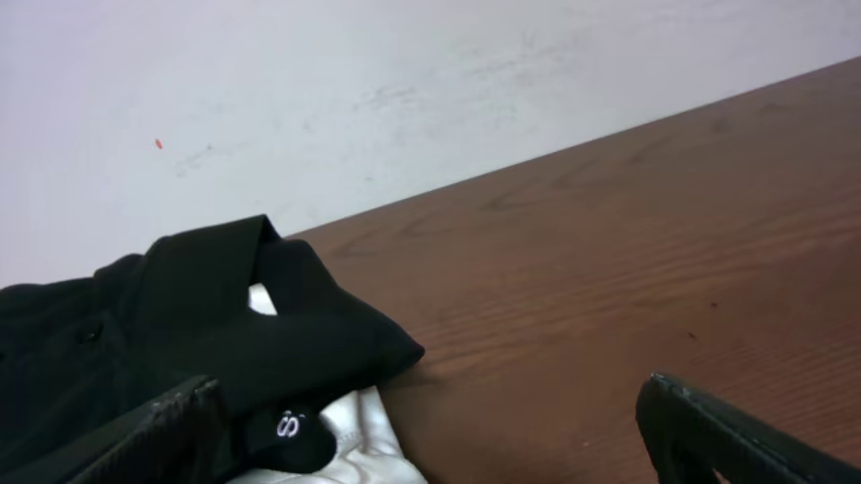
[INFO] the black fabric @ (115,334) horizontal offset from tool tip: 16 cm to the left
[INFO] forward reach from the jaw tips to the black fabric @ (115,334): 10 cm
